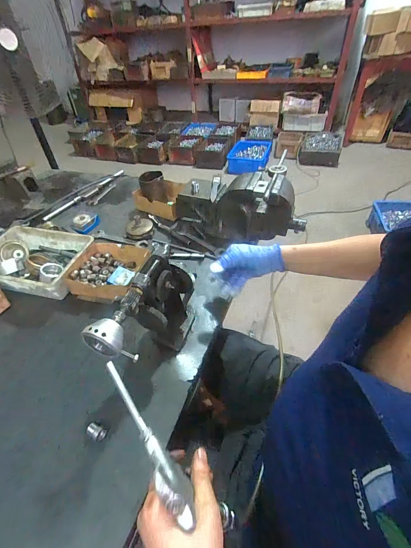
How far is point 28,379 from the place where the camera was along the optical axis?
496 mm

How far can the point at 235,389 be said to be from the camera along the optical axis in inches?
23.54

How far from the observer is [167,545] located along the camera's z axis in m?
0.233

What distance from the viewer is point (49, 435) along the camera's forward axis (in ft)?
1.348

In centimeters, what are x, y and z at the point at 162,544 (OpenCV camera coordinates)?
(-3.6, 22.7, 23.4)

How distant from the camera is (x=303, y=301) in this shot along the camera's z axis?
4.203ft

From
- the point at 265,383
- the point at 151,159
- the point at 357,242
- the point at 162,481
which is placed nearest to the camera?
the point at 162,481

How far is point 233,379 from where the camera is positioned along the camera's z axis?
1.981 feet

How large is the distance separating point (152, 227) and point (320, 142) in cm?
239.3

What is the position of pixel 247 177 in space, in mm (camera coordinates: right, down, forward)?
(103, -242, 679)

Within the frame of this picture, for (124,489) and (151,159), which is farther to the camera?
(151,159)

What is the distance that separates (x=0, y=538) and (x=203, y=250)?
1.954ft

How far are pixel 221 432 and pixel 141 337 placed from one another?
256mm

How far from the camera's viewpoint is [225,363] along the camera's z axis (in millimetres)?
614

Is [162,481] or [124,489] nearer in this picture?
[162,481]

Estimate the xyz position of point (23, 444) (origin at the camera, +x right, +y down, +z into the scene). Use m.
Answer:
(-0.270, 0.252, 0.404)

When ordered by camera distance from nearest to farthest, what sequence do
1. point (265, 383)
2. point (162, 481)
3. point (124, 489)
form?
1. point (162, 481)
2. point (124, 489)
3. point (265, 383)

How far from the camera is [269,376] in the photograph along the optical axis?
1.937 feet

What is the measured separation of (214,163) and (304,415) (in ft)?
8.556

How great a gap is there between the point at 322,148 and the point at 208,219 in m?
2.241

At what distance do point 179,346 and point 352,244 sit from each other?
1.157ft

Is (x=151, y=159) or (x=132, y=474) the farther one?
(x=151, y=159)

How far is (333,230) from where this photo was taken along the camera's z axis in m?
1.902
